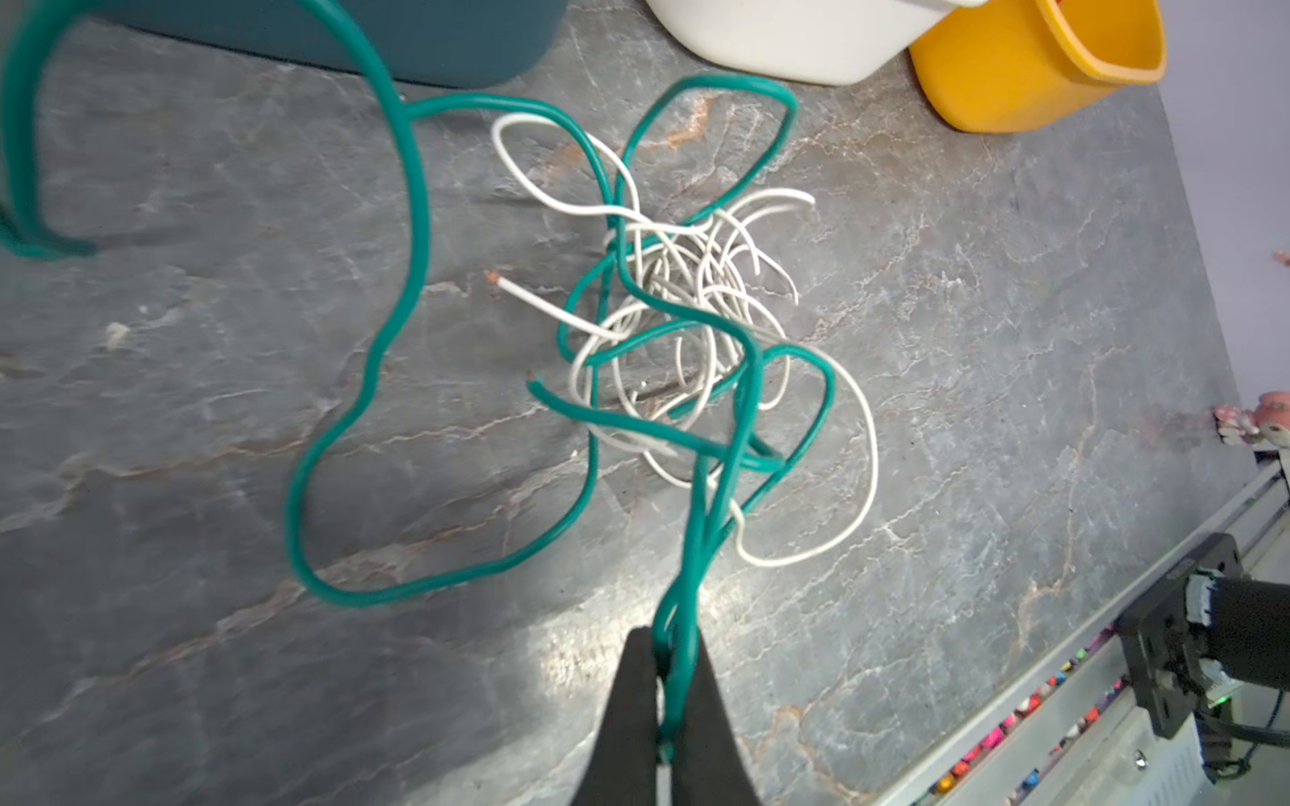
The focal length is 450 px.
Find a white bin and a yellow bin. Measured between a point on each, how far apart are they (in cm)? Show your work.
White bin: pixel (803, 40), depth ~ 18.0 cm
Yellow bin: pixel (1014, 62), depth ~ 22.3 cm
Gap in the image plane ~ 12.0 cm
Depth gap = 22.3 - 18.0 = 4.3 cm
Distance = sqrt(gap in the image plane**2 + depth gap**2) = sqrt(12.0**2 + 4.3**2) = 12.7 cm
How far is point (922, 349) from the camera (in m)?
0.233
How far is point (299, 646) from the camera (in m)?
0.111
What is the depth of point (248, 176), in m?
0.119
